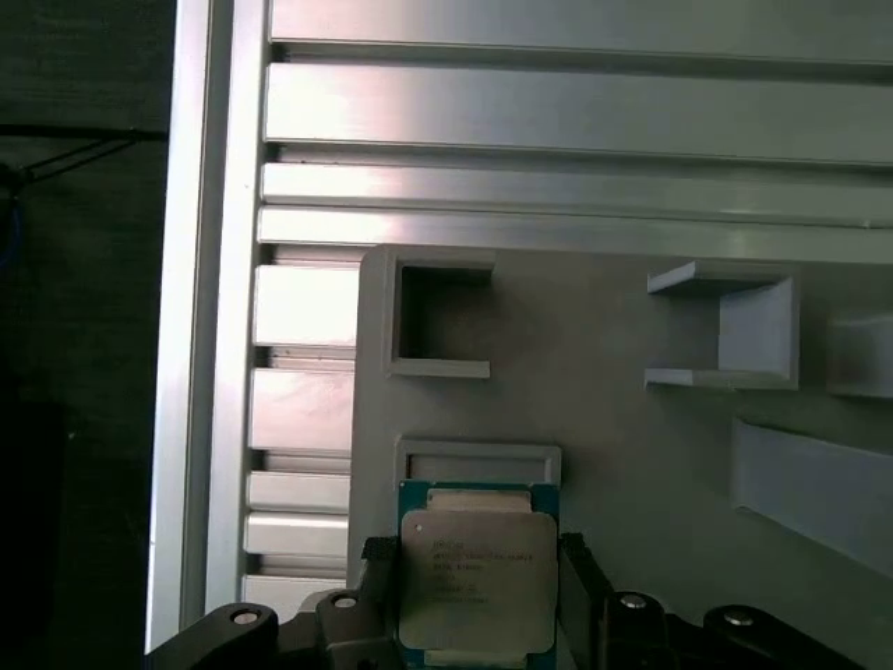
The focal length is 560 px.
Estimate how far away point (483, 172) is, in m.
0.22
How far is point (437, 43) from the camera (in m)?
0.22
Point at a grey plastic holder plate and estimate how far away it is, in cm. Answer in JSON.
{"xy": [568, 328], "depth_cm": 20.6}
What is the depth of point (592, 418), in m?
0.20
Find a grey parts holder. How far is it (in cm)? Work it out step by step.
Location: (755, 296)
Edge pixels: (721, 387), (725, 261)
Span in pixels = √((725 − 721)² + (387 − 261)²) = 126 px
Real span ≈ 3.8 cm
Depth = focal length × real span ÷ span in pixels = 560 × 3.8 ÷ 126 = 16.9 cm
